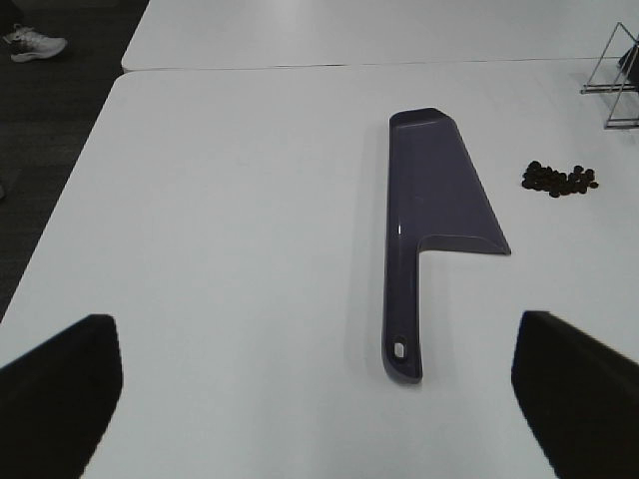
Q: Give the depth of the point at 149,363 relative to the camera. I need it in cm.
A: ~39.7 centimetres
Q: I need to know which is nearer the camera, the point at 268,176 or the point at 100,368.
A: The point at 100,368
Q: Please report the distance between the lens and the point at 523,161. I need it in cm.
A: ~54.9 centimetres
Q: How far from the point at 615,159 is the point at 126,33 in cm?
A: ~222.0 centimetres
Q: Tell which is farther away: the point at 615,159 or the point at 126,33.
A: The point at 126,33
